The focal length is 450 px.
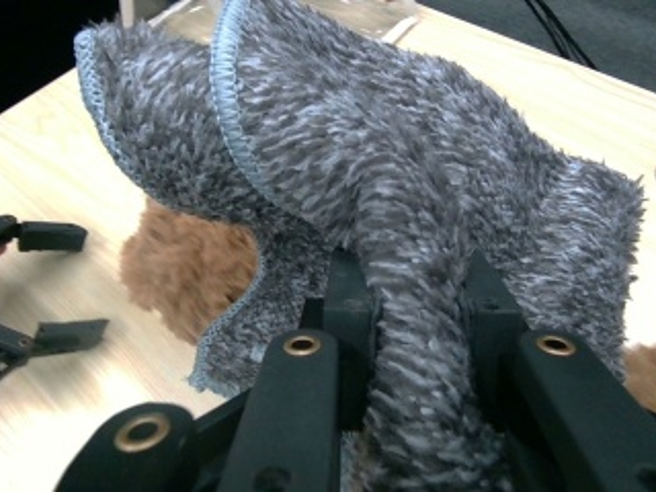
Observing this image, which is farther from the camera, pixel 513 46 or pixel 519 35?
pixel 519 35

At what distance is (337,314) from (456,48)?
430mm

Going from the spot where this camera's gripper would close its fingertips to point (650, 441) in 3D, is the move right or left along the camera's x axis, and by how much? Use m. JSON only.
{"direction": "right", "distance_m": 0.020}

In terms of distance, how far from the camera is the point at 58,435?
28.5 cm

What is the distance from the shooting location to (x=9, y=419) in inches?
11.60

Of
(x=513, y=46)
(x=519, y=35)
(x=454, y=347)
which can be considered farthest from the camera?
(x=519, y=35)

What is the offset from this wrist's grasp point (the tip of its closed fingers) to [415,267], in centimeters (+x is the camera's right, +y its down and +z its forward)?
(-0.1, -0.2, -2.6)

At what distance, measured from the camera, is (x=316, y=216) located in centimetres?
10.0

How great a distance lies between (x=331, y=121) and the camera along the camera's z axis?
94 millimetres

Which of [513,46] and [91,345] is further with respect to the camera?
[513,46]

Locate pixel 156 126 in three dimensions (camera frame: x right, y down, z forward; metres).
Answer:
(-0.037, -0.026, 0.100)

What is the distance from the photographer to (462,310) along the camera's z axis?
0.08 meters

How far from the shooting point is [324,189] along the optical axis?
0.10 meters

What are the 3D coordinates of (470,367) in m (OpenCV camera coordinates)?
(0.026, 0.022, 0.080)

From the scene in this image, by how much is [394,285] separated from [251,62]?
2.18 inches

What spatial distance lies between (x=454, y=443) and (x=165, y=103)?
89mm

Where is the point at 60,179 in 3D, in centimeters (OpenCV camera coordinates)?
(-22.7, -5.7, 39.8)

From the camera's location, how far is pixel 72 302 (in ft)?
1.10

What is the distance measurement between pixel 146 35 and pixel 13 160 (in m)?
0.38

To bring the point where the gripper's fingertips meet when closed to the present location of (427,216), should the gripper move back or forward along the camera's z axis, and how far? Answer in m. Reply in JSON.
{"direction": "back", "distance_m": 0.021}

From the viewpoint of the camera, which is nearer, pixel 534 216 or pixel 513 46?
pixel 534 216

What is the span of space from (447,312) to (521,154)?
75 millimetres

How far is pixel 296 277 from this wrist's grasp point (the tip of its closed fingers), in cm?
3.2

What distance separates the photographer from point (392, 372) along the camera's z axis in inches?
3.07

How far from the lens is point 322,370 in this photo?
2.61 inches

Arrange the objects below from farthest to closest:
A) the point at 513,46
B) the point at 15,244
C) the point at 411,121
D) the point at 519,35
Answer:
the point at 519,35 → the point at 513,46 → the point at 15,244 → the point at 411,121

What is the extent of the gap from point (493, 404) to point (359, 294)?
3.1 cm
